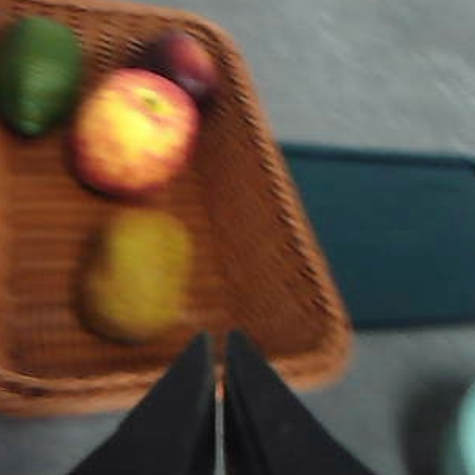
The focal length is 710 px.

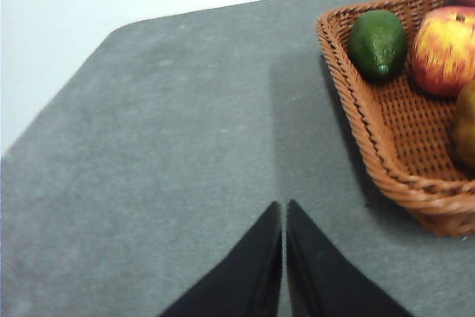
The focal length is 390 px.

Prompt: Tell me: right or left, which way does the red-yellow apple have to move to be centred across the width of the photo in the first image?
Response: right

